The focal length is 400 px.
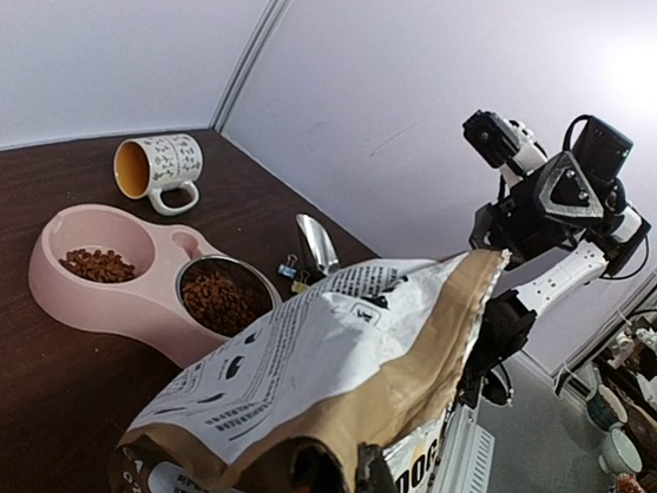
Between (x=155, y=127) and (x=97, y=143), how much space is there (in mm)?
191

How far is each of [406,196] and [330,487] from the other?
779 mm

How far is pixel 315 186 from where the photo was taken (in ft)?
2.945

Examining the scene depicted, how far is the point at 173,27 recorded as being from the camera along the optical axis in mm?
644

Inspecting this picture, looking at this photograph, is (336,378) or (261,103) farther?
(261,103)

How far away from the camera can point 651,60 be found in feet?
1.727

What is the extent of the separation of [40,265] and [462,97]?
74.3cm

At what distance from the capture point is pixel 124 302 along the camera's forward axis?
0.352m

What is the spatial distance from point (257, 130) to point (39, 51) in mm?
553

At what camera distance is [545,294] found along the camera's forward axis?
0.554 meters

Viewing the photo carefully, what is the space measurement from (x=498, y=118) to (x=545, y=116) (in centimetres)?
43.5

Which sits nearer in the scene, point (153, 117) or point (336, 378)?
point (336, 378)

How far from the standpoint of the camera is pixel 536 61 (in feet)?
2.083

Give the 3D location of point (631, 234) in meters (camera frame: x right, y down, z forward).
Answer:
(0.496, -0.024, 0.521)

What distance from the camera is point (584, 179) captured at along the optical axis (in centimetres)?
28.0

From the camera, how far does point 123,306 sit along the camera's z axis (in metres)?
0.353

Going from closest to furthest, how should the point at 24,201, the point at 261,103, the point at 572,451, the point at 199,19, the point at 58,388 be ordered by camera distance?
the point at 58,388, the point at 24,201, the point at 572,451, the point at 199,19, the point at 261,103

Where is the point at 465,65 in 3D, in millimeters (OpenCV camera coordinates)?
(265, -359, 697)

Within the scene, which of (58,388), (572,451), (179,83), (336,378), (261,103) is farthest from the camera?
(261,103)

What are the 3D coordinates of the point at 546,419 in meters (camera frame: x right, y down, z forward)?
(0.408, 0.324, 0.620)

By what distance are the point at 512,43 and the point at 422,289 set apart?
67.9 cm

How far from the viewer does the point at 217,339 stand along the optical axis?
0.367 metres
